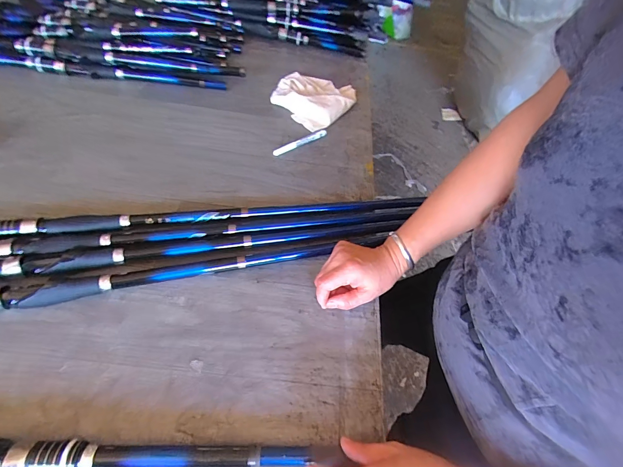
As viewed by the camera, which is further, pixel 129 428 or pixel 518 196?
pixel 129 428

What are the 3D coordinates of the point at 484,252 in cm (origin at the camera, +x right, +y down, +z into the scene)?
(16.8, 1.8, 31.3)

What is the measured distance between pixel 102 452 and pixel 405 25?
2.892m

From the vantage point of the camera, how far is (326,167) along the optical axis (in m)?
0.601

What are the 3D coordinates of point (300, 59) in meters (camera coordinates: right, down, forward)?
(-0.029, -0.445, 0.828)

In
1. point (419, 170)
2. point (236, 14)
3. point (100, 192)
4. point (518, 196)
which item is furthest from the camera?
point (419, 170)

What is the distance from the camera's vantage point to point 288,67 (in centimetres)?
81.1

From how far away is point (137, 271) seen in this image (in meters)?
0.423

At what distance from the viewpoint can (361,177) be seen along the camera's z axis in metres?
0.591

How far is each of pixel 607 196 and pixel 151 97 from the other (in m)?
0.733

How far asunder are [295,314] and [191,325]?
0.432 ft

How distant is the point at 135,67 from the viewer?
66.4 cm

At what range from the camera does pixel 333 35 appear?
0.838m

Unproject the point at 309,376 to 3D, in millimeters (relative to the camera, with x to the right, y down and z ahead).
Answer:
(-2, 171, 386)

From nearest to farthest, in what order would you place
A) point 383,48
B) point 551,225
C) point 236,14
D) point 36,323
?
point 551,225, point 36,323, point 236,14, point 383,48

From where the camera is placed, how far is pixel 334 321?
1.409ft

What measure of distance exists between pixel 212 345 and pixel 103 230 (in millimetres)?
226

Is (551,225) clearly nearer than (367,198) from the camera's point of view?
Yes

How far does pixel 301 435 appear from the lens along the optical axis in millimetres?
350

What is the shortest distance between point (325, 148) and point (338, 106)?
0.119 meters

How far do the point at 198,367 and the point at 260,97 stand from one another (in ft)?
1.812

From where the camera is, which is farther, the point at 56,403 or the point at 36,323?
the point at 36,323

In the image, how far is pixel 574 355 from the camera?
19.3 cm
